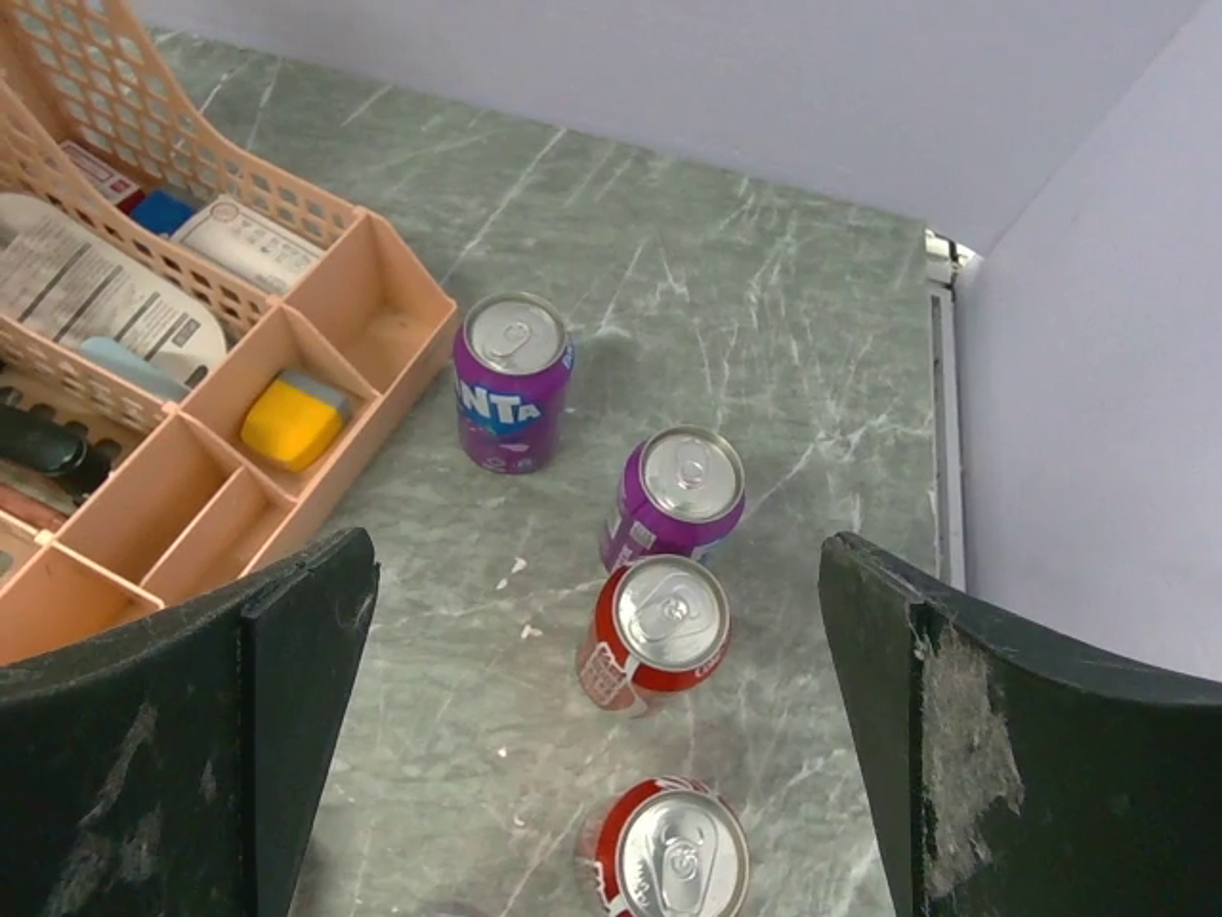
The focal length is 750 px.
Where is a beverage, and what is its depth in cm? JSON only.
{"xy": [510, 344], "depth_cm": 39.3}
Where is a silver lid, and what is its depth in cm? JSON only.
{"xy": [690, 467], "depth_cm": 37.7}
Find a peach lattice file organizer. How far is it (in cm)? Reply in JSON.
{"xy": [184, 453], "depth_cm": 39.0}
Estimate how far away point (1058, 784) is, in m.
0.07
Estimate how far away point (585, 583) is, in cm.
46.0
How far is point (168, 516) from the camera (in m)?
0.41
